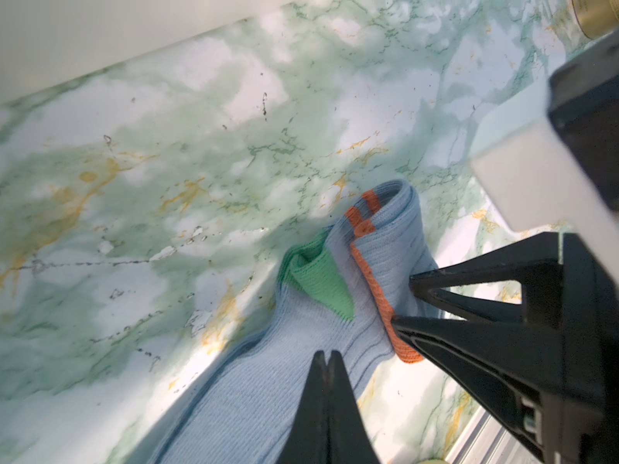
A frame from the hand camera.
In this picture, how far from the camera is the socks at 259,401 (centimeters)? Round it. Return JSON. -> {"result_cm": 14}
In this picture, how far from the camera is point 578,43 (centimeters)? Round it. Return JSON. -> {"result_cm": 30}
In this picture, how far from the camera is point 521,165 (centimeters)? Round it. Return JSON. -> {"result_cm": 6}
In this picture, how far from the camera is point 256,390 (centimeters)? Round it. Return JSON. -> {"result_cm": 14}
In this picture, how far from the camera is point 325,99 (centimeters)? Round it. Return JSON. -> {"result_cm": 16}
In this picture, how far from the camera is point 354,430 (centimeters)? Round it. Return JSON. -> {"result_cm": 6}
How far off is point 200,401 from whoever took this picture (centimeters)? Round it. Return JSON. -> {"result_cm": 13}
